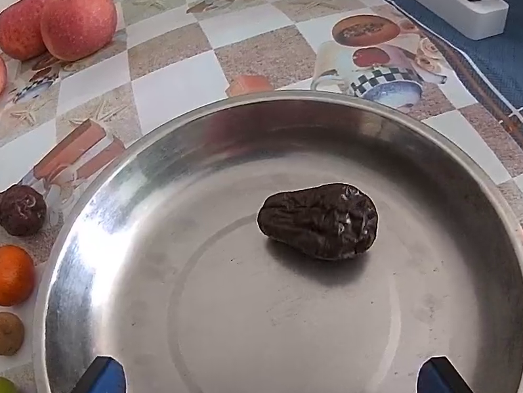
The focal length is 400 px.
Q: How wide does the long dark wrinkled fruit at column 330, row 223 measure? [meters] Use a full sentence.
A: Edge to edge, the long dark wrinkled fruit at column 330, row 223 spans 0.033 meters.
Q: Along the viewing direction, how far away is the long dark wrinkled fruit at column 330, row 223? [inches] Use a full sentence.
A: The long dark wrinkled fruit at column 330, row 223 is at a depth of 6.9 inches.
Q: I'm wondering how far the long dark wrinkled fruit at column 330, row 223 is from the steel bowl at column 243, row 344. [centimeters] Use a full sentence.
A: The distance of the steel bowl at column 243, row 344 from the long dark wrinkled fruit at column 330, row 223 is about 6.9 centimeters.
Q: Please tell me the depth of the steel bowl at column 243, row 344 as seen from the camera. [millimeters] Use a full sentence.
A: In this image, the depth of the steel bowl at column 243, row 344 is roughly 186 millimeters.
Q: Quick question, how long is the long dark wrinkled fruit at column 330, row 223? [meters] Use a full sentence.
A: From one end to the other, the long dark wrinkled fruit at column 330, row 223 is roughly 0.054 meters.
